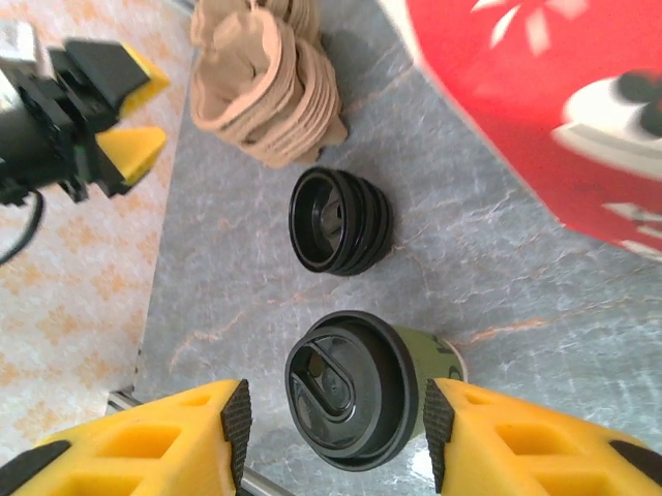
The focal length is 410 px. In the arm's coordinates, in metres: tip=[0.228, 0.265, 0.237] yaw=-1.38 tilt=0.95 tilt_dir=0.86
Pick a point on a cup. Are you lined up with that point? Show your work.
Cup: pixel (357, 371)
Going straight down, the gripper lands at: (566, 360)
Error right in the picture ≈ -0.078 m
Error up in the picture ≈ -0.003 m
Picture right, in the arm's axes = (cos(yaw), sin(yaw)) = (cos(-1.38), sin(-1.38)) = (0.190, -0.982)
Picture up, in the arm's axes = (-sin(yaw), cos(yaw)) = (0.982, 0.190)
Move = error right × picture right + error up × picture up = -0.078 × (0.190, -0.982) + (-0.003) × (0.982, 0.190) = (-0.018, 0.076) m
New position = tip + move = (0.228, 0.265) + (-0.018, 0.076) = (0.210, 0.341) m
Distance to move = √((-0.018)² + 0.076²) = 0.078 m
Lined up (within 0.02 m)? 0.078 ≥ 0.02, so no
